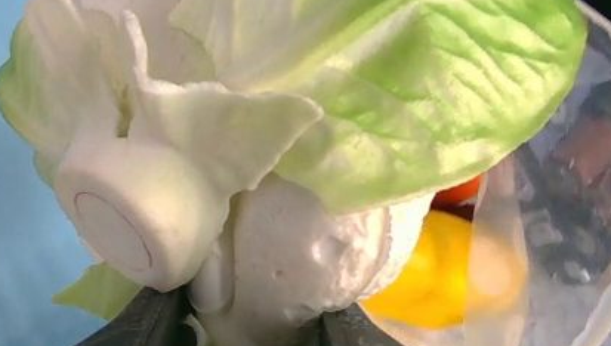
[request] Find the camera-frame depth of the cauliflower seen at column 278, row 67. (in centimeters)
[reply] 10.2 cm
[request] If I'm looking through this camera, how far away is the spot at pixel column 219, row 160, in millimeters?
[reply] 106 mm
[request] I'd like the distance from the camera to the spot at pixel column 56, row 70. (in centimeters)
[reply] 11.5 cm
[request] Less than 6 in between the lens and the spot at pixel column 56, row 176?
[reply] yes
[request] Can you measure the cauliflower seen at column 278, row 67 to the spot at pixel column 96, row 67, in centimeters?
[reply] 3.4 cm
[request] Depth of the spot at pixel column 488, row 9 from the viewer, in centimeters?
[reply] 10.8 cm
